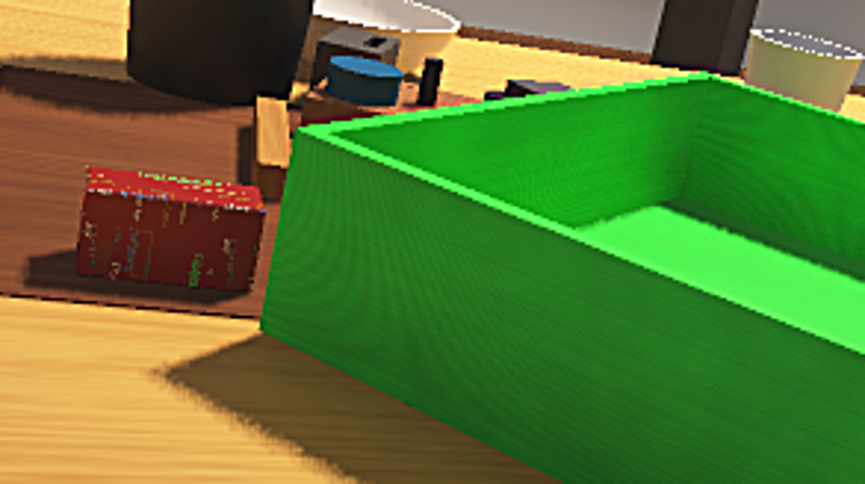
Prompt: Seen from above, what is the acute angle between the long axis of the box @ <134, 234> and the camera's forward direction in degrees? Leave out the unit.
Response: 74

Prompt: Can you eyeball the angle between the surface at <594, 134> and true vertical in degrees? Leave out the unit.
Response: 0

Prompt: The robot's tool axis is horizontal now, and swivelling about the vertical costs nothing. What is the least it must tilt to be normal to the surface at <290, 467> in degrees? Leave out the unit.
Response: 90

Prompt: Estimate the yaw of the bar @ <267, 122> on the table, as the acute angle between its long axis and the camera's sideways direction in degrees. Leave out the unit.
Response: 83

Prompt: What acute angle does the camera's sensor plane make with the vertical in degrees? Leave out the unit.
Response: 18

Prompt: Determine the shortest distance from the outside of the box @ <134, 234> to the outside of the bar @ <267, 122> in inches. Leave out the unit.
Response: 3.7

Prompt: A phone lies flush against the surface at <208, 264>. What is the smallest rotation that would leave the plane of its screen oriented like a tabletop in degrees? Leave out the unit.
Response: 90

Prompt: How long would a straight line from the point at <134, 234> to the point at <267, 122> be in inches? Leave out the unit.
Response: 8.3

